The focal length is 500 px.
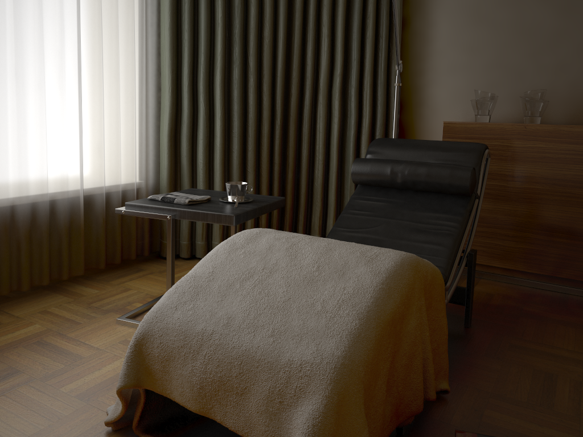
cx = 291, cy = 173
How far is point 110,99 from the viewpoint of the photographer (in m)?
2.73

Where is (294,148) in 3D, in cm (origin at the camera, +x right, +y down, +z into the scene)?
(2, -16, 322)

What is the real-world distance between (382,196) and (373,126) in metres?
1.03

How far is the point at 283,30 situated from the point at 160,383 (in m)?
2.30

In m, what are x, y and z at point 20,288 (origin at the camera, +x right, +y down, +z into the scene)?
(-1.28, 0.54, 2.36)

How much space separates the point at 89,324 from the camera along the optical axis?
2115 millimetres

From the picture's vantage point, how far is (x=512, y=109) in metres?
3.15

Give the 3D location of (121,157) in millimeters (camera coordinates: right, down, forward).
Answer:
(-956, -90, 2829)

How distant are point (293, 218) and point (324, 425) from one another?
2370mm

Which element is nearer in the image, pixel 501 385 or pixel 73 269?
pixel 501 385

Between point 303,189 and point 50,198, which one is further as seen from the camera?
point 303,189

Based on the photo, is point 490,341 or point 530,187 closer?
point 490,341

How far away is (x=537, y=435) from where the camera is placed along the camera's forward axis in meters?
1.46

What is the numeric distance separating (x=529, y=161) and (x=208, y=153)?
5.95 feet

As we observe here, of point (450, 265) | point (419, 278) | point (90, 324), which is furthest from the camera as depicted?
point (90, 324)

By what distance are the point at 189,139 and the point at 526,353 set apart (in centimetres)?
205

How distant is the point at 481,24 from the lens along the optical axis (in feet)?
10.5

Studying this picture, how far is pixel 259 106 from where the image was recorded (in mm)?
3146

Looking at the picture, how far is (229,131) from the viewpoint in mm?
3077

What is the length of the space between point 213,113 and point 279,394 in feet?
7.09

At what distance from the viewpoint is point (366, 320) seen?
1.19m

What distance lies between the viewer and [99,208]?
2.70 m

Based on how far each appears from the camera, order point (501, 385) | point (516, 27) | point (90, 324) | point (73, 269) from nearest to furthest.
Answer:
point (501, 385) < point (90, 324) < point (73, 269) < point (516, 27)
